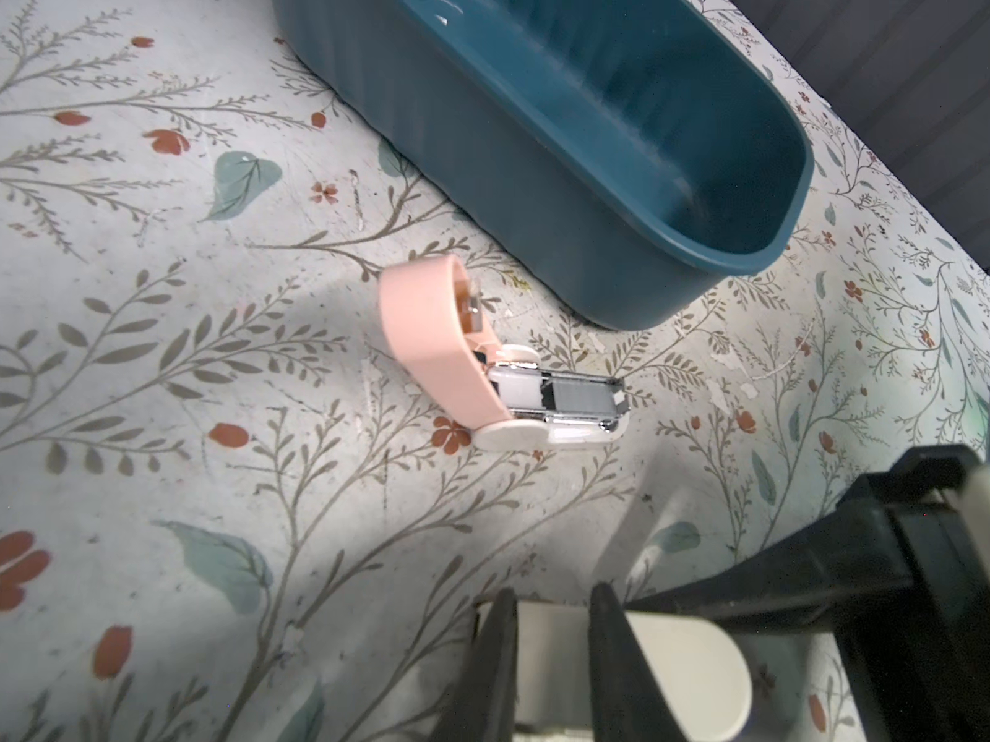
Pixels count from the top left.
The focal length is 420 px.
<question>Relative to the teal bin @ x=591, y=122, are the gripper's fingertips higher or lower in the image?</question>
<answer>lower</answer>
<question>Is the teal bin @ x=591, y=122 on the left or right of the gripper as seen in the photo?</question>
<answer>right</answer>
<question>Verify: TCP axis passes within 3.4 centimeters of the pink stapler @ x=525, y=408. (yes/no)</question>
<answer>yes</answer>
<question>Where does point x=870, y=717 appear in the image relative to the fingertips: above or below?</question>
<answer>below</answer>
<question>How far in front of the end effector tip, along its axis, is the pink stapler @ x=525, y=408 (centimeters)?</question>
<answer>5.6 centimeters</answer>
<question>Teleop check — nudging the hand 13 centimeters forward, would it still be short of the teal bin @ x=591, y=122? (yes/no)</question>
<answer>yes</answer>
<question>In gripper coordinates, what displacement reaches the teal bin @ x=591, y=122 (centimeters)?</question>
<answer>2.7 centimeters to the right; 10.0 centimeters up; 22.6 centimeters forward</answer>
